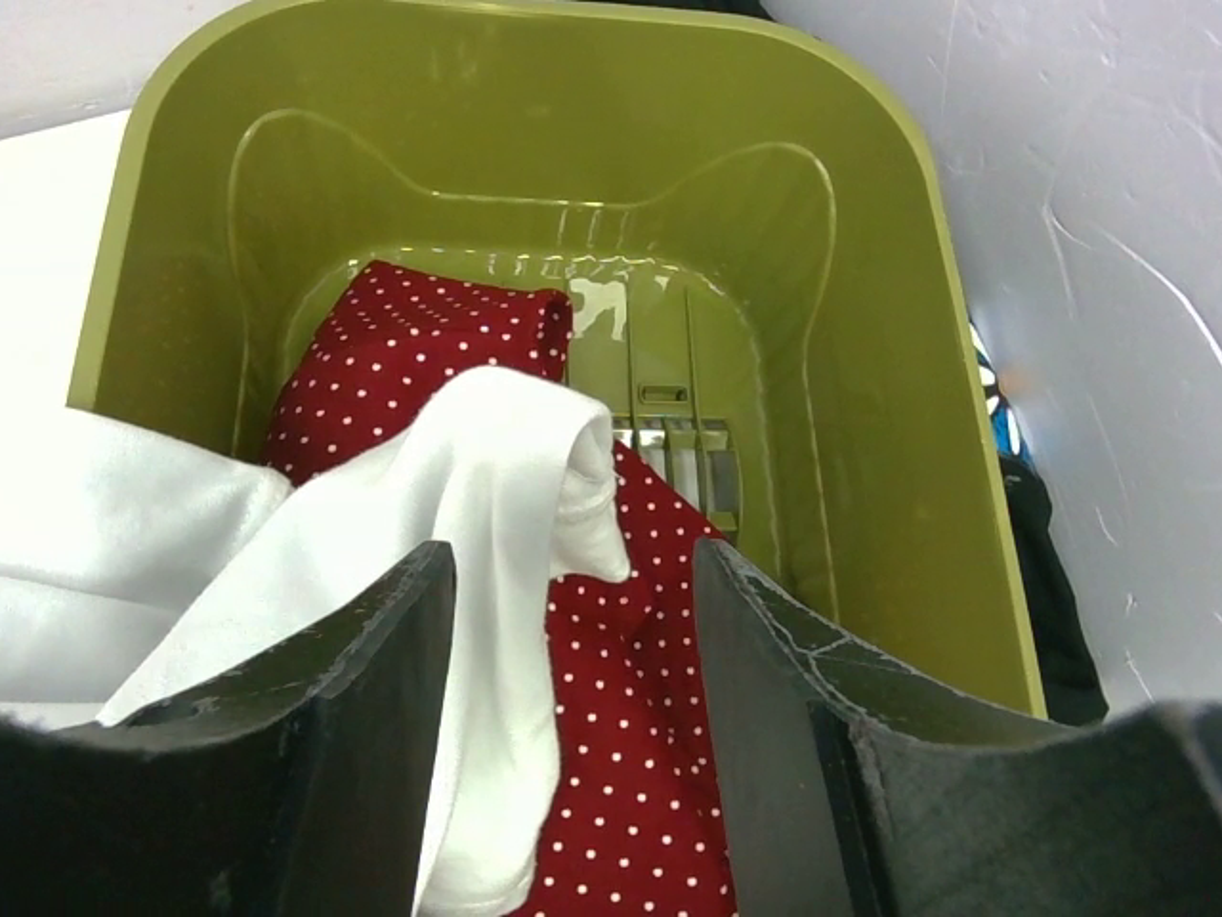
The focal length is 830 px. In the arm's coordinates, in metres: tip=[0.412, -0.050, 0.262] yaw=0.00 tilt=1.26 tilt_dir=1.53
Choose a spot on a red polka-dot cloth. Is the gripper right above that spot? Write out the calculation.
Red polka-dot cloth: at (634, 767)
Going straight down, the gripper lands at: (548, 606)
Error right in the picture ≈ 0.041 m
Error up in the picture ≈ -0.034 m
Picture right, in the arm's axes = (cos(yaw), sin(yaw)) = (cos(0.00), sin(0.00)) = (1.000, 0.000)
Picture up, in the arm's axes = (-sin(yaw), cos(yaw)) = (0.000, 1.000)
Move = error right × picture right + error up × picture up = 0.041 × (1.000, 0.000) + (-0.034) × (0.000, 1.000) = (0.041, -0.034) m
Goal = tip + move = (0.412, -0.050) + (0.041, -0.034) = (0.453, -0.084) m
Distance to move = √(0.041² + (-0.034)²) = 0.053 m
Lined up (within 0.02 m)? 0.053 ≥ 0.02, so no
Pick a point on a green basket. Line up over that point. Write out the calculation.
Green basket: at (904, 383)
Going straight down, the gripper lands at: (548, 606)
Error right in the picture ≈ 0.138 m
Error up in the picture ≈ 0.100 m
Picture right, in the arm's axes = (cos(yaw), sin(yaw)) = (cos(0.00), sin(0.00)) = (1.000, 0.000)
Picture up, in the arm's axes = (-sin(yaw), cos(yaw)) = (0.000, 1.000)
Move = error right × picture right + error up × picture up = 0.138 × (1.000, 0.000) + 0.100 × (0.000, 1.000) = (0.138, 0.100) m
Goal = tip + move = (0.412, -0.050) + (0.138, 0.100) = (0.550, 0.050) m
Distance to move = √(0.138² + 0.100²) = 0.170 m
Lined up already (within 0.02 m)? 0.170 ≥ 0.02, so no
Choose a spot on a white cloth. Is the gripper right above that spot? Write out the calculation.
White cloth: at (23, 537)
Going straight down, the gripper lands at: (548, 606)
Error right in the picture ≈ -0.130 m
Error up in the picture ≈ 0.018 m
Picture right, in the arm's axes = (cos(yaw), sin(yaw)) = (cos(0.00), sin(0.00)) = (1.000, 0.000)
Picture up, in the arm's axes = (-sin(yaw), cos(yaw)) = (0.000, 1.000)
Move = error right × picture right + error up × picture up = -0.130 × (1.000, 0.000) + 0.018 × (0.000, 1.000) = (-0.130, 0.018) m
Goal = tip + move = (0.412, -0.050) + (-0.130, 0.018) = (0.282, -0.032) m
Distance to move = √((-0.130)² + 0.018²) = 0.131 m
Lined up (within 0.02 m)? 0.131 ≥ 0.02, so no
